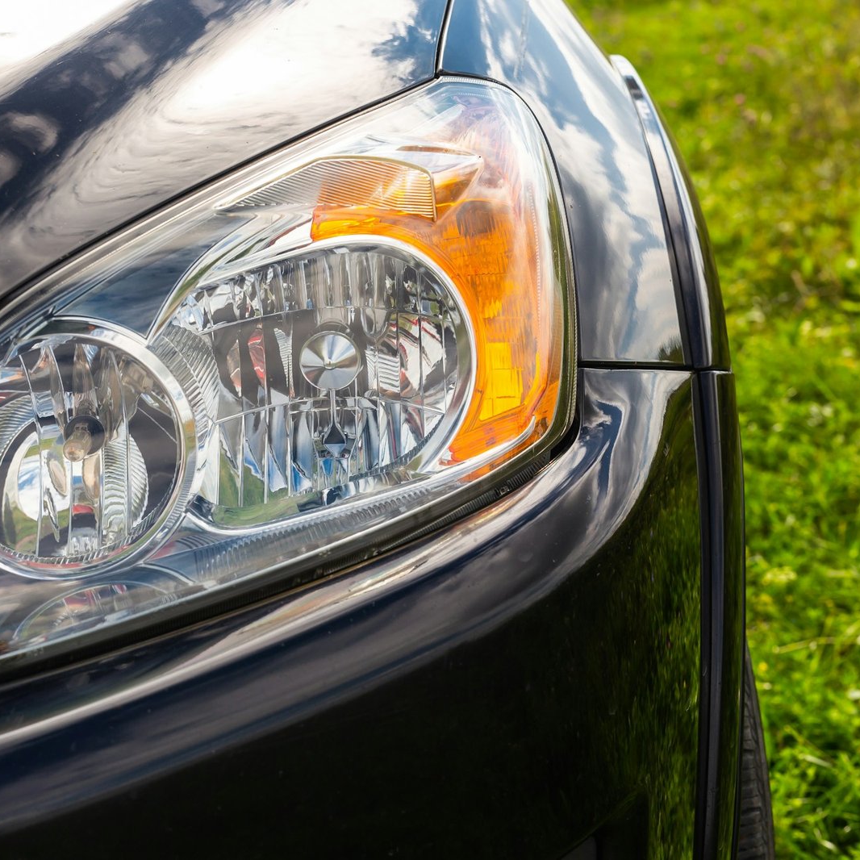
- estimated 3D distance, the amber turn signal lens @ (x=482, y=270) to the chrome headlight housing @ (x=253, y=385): 170 mm
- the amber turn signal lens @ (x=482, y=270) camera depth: 1207 mm
